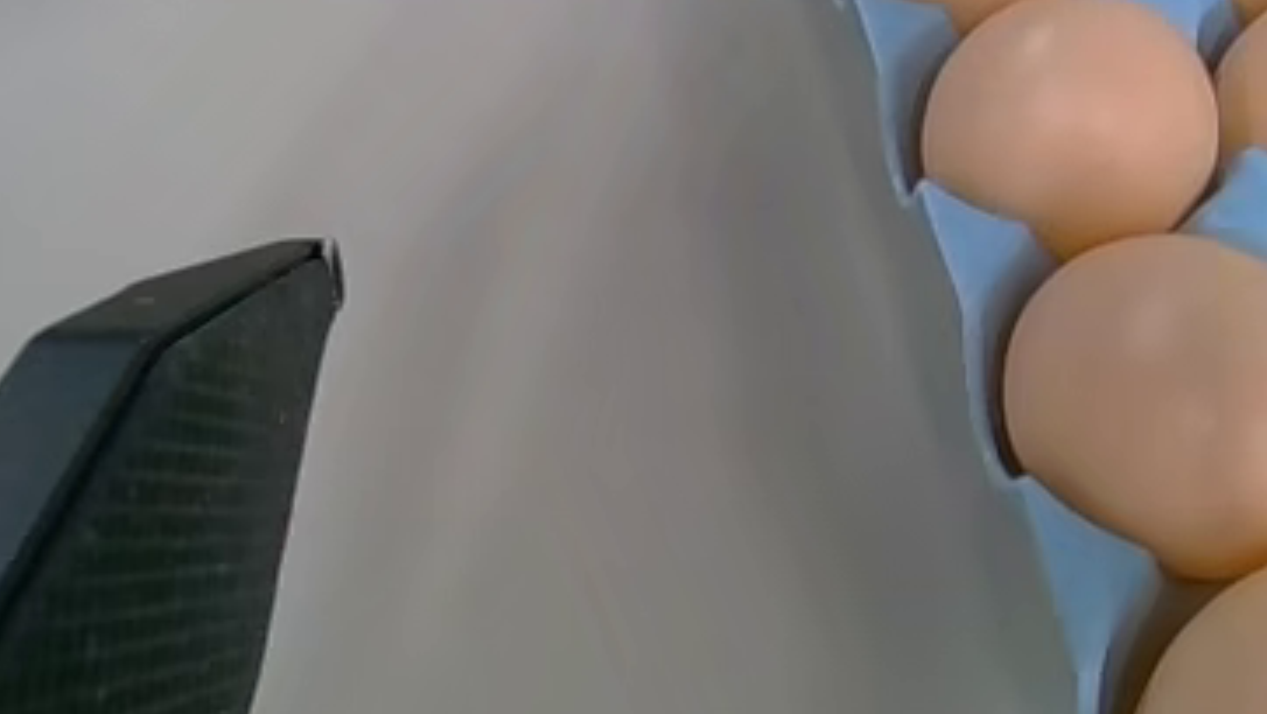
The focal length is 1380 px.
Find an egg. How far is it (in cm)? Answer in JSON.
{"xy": [1069, 117], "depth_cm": 18.2}
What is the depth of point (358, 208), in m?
0.222
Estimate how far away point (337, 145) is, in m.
0.232
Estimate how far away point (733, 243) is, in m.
0.224
